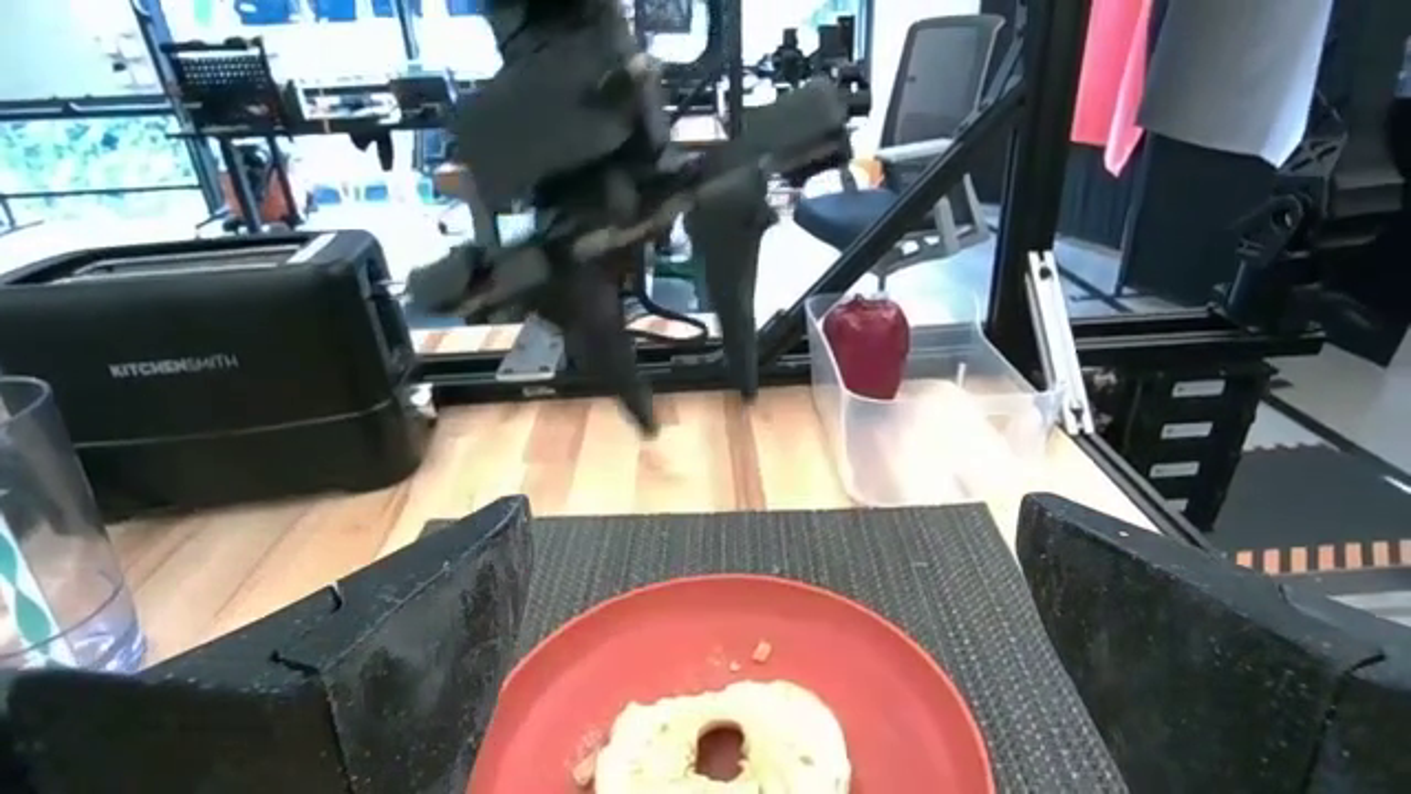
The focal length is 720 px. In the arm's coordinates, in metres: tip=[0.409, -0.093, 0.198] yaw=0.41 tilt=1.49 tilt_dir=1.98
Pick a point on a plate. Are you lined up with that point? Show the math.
Plate: pixel (728, 664)
Where the gripper would land if it went straight down: below the picture
Error right in the picture ~ -0.009 m
Error up in the picture ~ 0.163 m
Picture right, in the arm's axes = (cos(yaw), sin(yaw)) = (cos(0.41), sin(0.41)) = (0.917, 0.399)
Picture up, in the arm's axes = (-sin(yaw), cos(yaw)) = (-0.399, 0.917)
Move = error right * picture right + error up * picture up = -0.009 * (0.917, 0.399) + 0.163 * (-0.399, 0.917) = (-0.073, 0.146) m
Target = tip + move = (0.409, -0.093) + (-0.073, 0.146) = (0.336, 0.053) m
Length of the move = sqrt((-0.073)**2 + 0.146**2) = 0.163 m
Lined up (within 0.02 m)? 0.163 >= 0.02, so no
